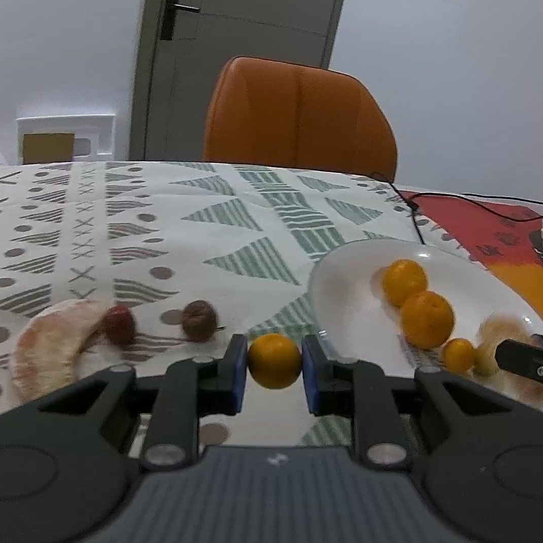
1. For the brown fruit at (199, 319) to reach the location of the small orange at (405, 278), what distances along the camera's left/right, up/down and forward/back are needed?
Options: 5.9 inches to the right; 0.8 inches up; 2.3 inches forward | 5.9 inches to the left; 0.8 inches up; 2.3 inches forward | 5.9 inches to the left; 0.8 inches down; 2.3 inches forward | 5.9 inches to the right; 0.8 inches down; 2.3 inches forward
5.9 inches to the right; 0.8 inches up; 2.3 inches forward
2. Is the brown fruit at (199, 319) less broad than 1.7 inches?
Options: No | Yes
Yes
